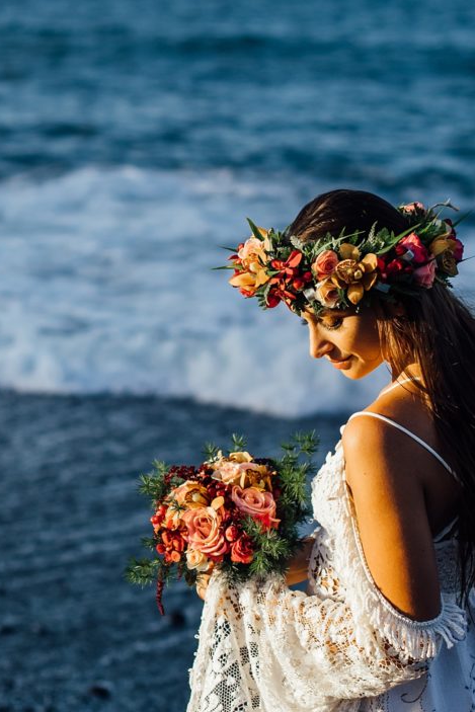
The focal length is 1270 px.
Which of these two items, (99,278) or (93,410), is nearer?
(93,410)

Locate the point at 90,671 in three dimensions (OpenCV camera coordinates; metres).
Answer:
(-0.63, 1.35, 5.42)

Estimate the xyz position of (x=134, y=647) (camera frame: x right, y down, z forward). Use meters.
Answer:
(-0.46, 1.29, 5.63)

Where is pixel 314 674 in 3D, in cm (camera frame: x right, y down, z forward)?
(16, 65, 262)

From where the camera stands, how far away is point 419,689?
2.63 meters

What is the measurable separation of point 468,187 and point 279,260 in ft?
49.8

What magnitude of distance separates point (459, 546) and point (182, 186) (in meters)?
14.6

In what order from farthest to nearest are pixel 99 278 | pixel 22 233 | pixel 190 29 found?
pixel 190 29 > pixel 22 233 > pixel 99 278

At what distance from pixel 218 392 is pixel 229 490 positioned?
6294 millimetres

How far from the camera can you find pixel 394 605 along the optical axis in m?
2.48

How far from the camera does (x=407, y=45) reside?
35.6 m

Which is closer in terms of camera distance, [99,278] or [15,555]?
[15,555]

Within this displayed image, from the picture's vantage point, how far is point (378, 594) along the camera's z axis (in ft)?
8.14

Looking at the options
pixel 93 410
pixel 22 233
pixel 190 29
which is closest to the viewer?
pixel 93 410

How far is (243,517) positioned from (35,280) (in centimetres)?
905

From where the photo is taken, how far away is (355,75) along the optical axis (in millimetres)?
29436

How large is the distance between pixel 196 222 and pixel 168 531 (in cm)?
1211

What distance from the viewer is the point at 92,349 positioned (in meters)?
9.45

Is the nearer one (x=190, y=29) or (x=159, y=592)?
(x=159, y=592)

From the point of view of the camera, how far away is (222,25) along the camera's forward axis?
132ft

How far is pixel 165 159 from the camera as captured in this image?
1904 cm

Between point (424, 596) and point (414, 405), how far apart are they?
0.37 m

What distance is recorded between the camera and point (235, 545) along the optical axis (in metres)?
2.62
